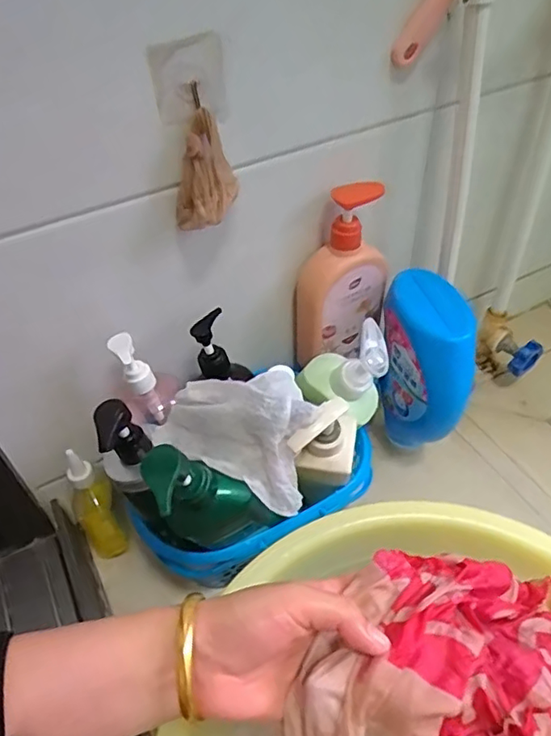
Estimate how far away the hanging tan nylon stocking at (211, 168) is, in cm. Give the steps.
Opposite edges: (205, 107), (186, 230)
Actual size ≈ 10.2 cm
Size in the image = sqrt((205 - 186)^2 + (230 - 107)^2) = 124 px
Focal length ≈ 560 px
Depth = focal length * actual size / size in the image = 560 * 10.2 / 124 = 46.1 cm
